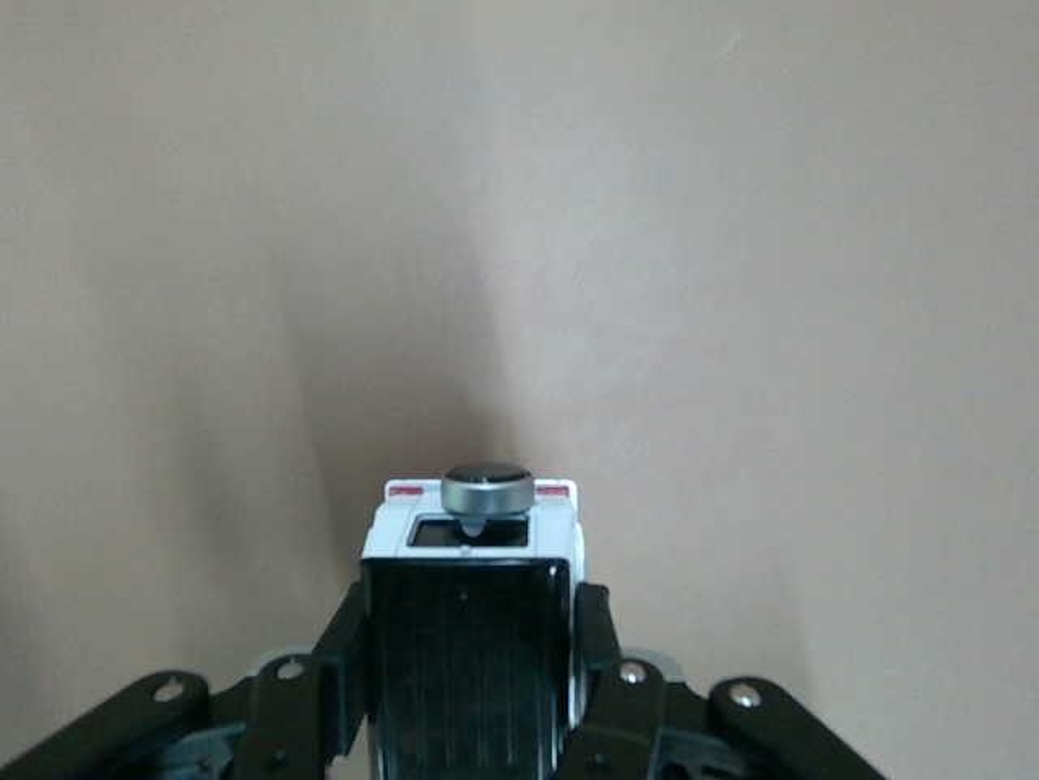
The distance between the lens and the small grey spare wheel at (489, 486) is 14.4 centimetres.
